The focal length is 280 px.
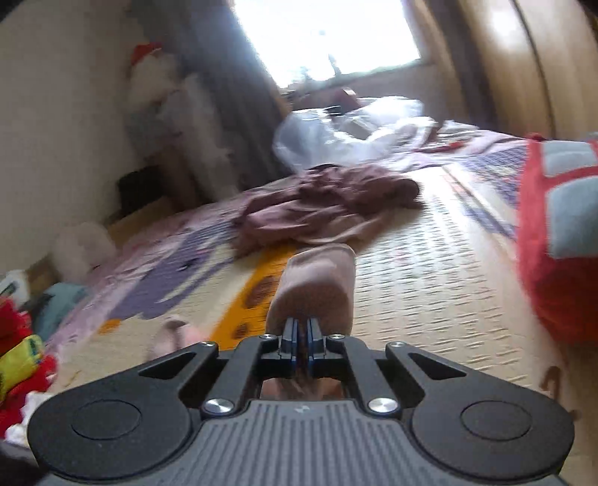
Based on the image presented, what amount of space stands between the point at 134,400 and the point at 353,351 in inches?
2.61

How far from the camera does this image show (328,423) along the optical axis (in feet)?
0.168

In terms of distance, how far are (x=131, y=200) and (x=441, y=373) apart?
6.061ft

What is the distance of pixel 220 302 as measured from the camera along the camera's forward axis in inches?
16.14

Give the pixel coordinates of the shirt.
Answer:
(314, 288)

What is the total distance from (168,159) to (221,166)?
440 millimetres

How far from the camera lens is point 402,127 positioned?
3.436ft

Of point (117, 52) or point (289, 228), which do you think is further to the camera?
point (117, 52)

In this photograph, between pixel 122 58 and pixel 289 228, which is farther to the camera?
pixel 122 58

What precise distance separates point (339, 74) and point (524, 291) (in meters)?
2.026

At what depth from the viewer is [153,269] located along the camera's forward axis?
0.705 metres

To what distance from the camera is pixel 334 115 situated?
4.097ft

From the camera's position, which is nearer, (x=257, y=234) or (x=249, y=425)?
(x=249, y=425)

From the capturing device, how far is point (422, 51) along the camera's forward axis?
4.672 feet

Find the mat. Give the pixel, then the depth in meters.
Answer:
(430, 269), 0.285 meters

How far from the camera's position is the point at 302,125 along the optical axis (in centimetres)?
110.4

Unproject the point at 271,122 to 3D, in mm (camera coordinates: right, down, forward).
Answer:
(-189, -837, 1584)

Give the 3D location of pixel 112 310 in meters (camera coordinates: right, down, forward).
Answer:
(-0.457, 0.128, 0.555)

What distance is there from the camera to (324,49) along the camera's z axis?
1.625 m
